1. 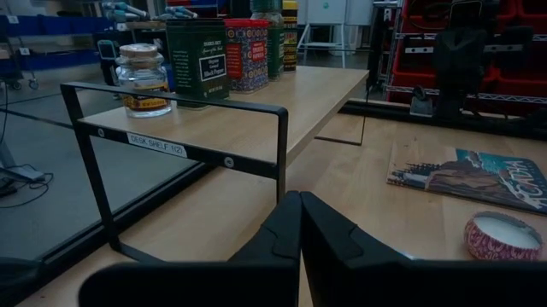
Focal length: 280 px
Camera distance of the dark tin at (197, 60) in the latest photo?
253 millimetres.
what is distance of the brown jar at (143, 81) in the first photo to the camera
235 millimetres.
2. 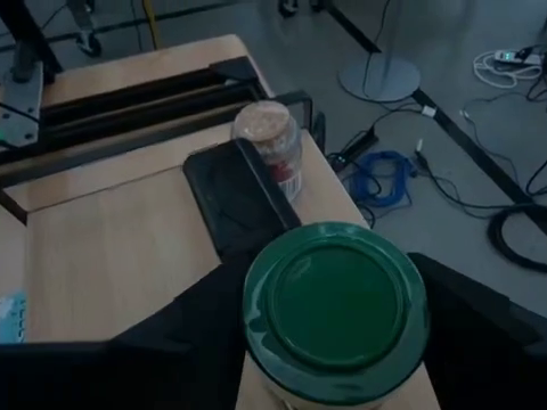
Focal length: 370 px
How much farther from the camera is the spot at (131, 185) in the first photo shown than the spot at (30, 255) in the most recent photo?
1638 millimetres.
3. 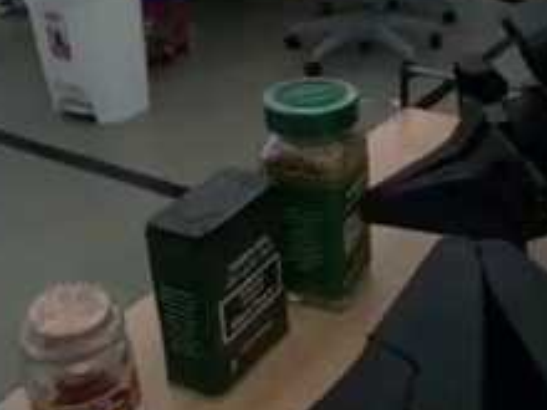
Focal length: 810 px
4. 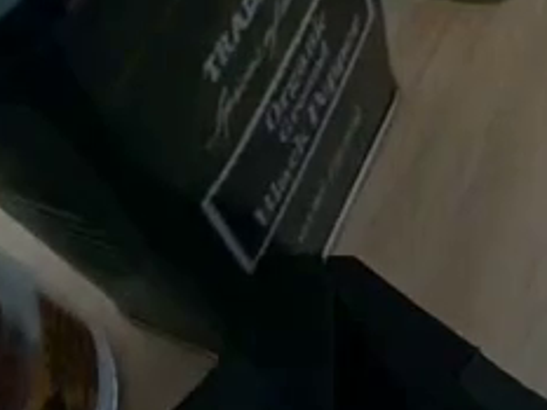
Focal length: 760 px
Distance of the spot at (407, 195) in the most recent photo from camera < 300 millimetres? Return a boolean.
True
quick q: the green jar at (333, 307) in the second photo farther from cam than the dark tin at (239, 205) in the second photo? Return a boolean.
False
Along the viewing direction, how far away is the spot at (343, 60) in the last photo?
105 millimetres.
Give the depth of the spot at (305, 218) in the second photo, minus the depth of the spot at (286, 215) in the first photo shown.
149 millimetres.
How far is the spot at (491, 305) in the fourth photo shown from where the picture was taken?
113 millimetres.
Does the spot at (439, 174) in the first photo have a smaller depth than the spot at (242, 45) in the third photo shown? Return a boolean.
True
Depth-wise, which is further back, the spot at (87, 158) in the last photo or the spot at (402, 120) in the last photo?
The spot at (402, 120) in the last photo.
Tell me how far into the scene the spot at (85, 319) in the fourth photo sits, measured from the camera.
119 millimetres.
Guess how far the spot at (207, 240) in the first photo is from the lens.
312 millimetres.
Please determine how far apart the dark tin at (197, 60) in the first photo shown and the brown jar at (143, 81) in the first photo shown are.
52 millimetres.
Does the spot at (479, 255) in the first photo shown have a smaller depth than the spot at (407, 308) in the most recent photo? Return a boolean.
False
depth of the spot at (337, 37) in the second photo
2053 millimetres.
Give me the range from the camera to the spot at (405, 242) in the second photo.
1247 millimetres.
